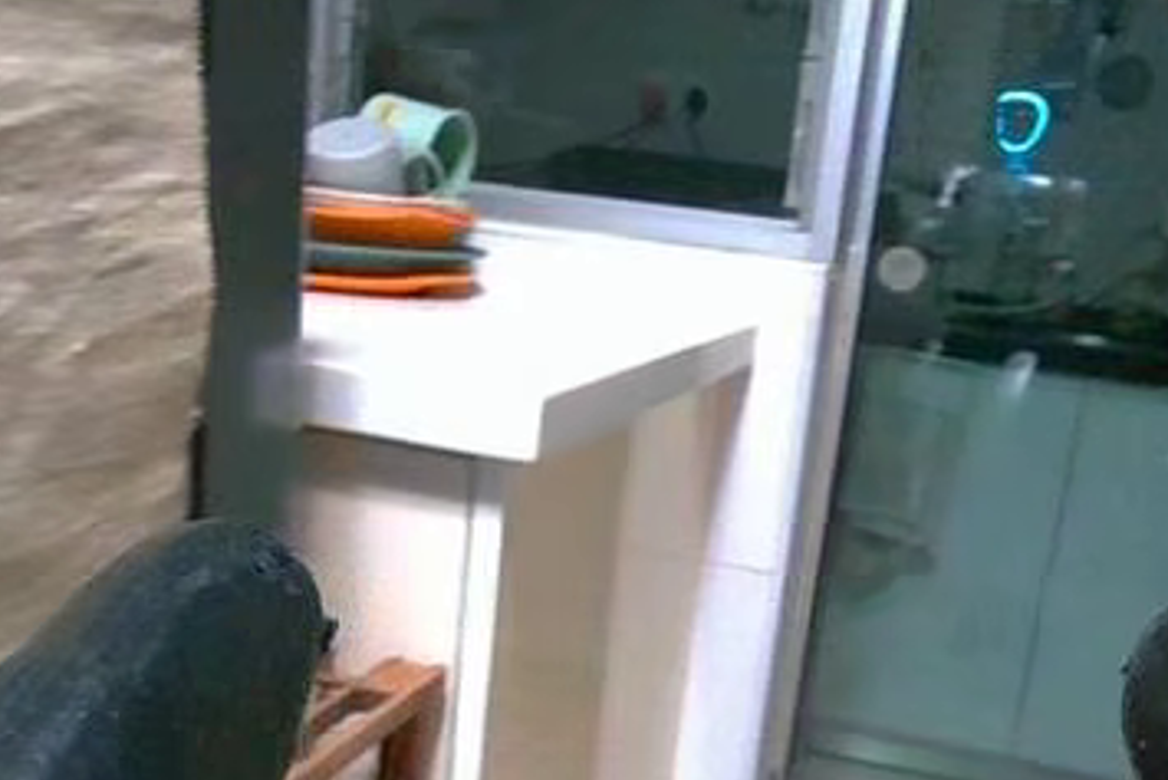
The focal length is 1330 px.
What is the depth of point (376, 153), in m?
0.966
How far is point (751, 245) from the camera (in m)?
1.105
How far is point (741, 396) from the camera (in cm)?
110.9
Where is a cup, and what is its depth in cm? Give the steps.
Pixel: (439, 136)
Opposite edges: (387, 92), (470, 176)
Size in pixels = sqrt((470 - 387)**2 + (176 - 92)**2) = 118 px
Actual size ~ 8.9 cm
Distance = focal length * actual size / size in pixels = 1330 * 8.9 / 118 = 100.3 cm
